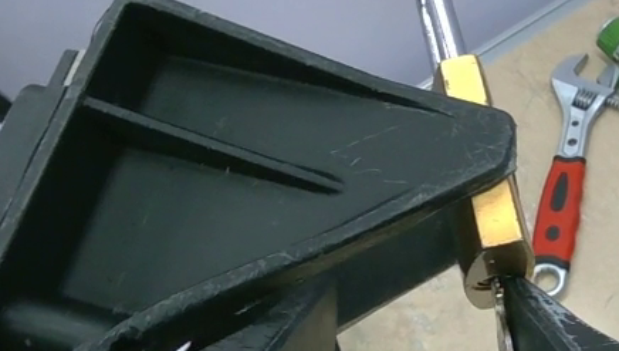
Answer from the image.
Please tell me whether the spot at [263, 56] or the spot at [409, 49] is farther from the camera.
Options: the spot at [263, 56] | the spot at [409, 49]
=> the spot at [409, 49]
Estimate the distance from the camera to the spot at [413, 17].
Options: 322.0 centimeters | 190.2 centimeters | 112.3 centimeters | 66.3 centimeters
=> 66.3 centimeters
whether the spot at [411, 20] is farther from the viewer than the spot at [94, 130]
Options: Yes | No
=> Yes
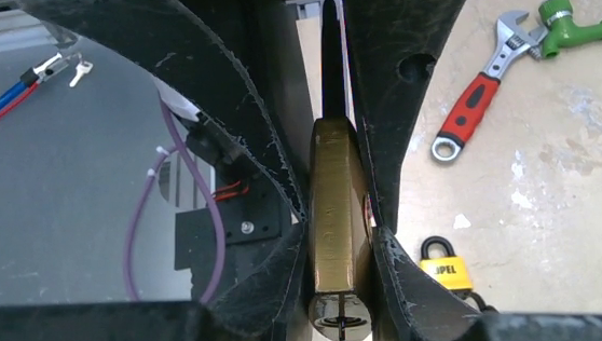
Please tell me whether the spot at [200, 69] or the spot at [561, 227] is farther from the camera.
Options: the spot at [561, 227] | the spot at [200, 69]
=> the spot at [561, 227]
Estimate the distance from the camera to the spot at [58, 190].
Options: 262.1 centimeters | 27.6 centimeters | 123.8 centimeters | 58.5 centimeters
=> 58.5 centimeters
whether the spot at [379, 111] is farther from the viewer than the spot at [257, 254]
Options: No | Yes
=> No
